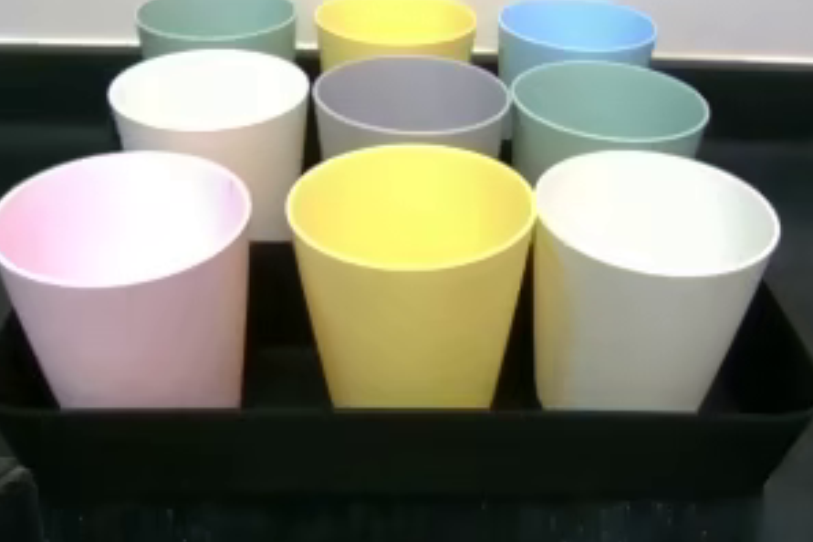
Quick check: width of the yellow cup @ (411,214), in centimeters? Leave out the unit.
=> 6.5
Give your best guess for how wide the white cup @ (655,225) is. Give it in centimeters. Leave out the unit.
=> 6.6
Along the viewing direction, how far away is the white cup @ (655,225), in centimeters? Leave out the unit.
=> 31.1
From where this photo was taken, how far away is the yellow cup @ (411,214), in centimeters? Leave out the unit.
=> 30.6
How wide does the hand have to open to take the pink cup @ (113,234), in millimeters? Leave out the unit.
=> 67
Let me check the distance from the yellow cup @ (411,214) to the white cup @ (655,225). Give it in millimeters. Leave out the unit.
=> 85
